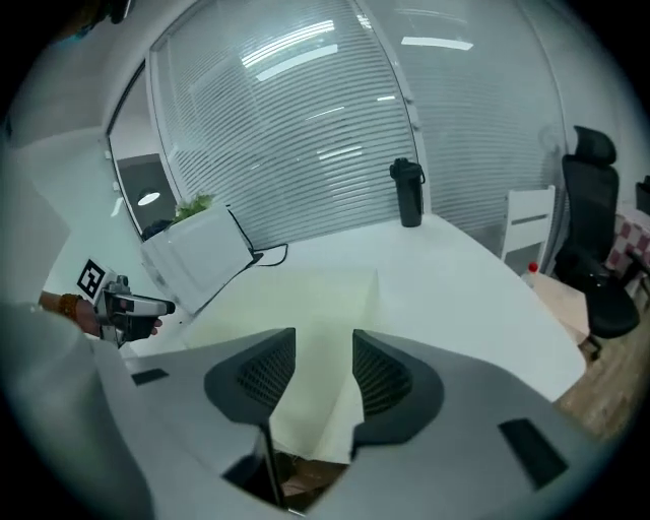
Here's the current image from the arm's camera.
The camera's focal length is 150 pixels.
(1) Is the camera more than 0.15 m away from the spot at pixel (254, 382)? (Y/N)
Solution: N
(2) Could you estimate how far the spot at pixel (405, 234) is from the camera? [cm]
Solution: About 41.4 cm from the camera.
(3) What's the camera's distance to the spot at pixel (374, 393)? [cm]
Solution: Estimated at 7.5 cm.
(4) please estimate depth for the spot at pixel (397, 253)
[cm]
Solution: The depth is 35.1 cm.
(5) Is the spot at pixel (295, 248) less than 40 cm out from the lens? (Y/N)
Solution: N
